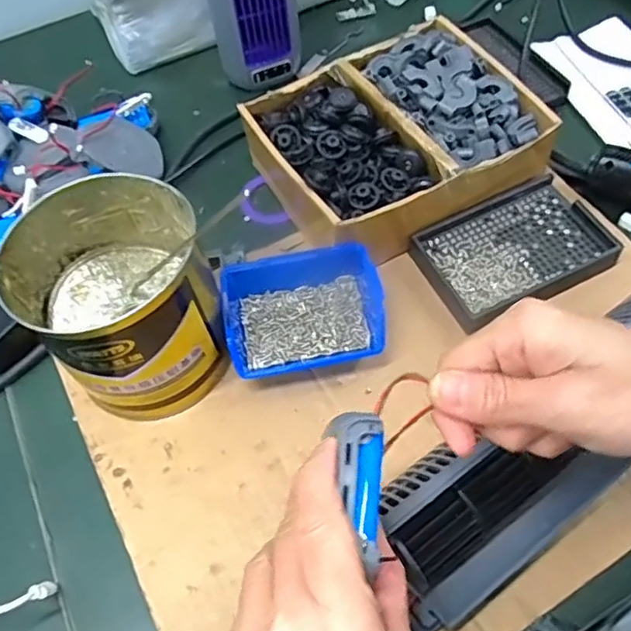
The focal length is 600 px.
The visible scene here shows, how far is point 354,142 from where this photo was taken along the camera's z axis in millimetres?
470

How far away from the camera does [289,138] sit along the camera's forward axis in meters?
0.469

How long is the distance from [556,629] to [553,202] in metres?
0.309

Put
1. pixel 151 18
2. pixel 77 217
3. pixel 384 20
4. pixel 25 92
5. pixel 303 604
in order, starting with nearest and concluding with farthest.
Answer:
1. pixel 303 604
2. pixel 77 217
3. pixel 25 92
4. pixel 151 18
5. pixel 384 20

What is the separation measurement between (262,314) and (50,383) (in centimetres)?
16.6

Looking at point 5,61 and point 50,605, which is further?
point 5,61

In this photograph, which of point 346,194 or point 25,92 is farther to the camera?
point 25,92

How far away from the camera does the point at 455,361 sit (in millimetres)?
268

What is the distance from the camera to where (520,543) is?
13.12 inches

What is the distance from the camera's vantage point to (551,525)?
1.087 feet

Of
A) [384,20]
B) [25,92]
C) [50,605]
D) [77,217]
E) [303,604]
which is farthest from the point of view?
[384,20]

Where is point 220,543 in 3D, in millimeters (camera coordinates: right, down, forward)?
(-60, 144, 381)

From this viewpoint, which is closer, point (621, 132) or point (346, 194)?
point (346, 194)

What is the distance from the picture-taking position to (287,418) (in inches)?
16.56

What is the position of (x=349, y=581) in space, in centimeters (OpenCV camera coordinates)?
(1.2, 9.5, 21.7)

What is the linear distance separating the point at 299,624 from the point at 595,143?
487 mm

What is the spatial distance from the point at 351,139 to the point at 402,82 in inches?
3.10

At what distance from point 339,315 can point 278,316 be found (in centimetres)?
4.6

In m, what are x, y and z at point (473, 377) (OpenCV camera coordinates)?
(0.067, 0.027, 0.257)

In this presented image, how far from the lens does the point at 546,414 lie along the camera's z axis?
23.8 centimetres

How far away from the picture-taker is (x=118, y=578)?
1.229 feet

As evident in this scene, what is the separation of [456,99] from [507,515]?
31.3 centimetres

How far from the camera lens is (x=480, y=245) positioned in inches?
18.50
